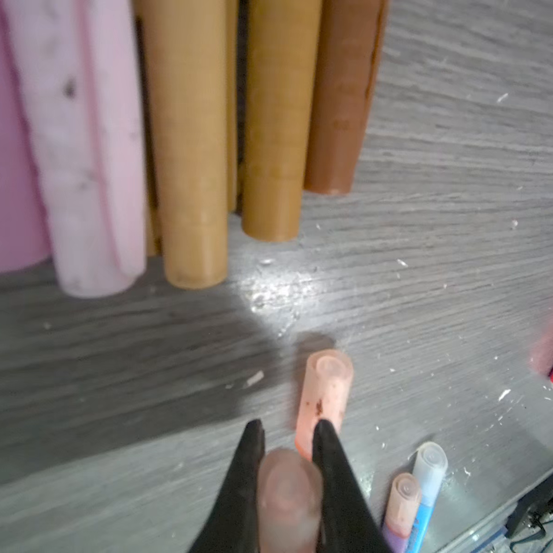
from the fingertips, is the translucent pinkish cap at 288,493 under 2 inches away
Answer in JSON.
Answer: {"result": true}
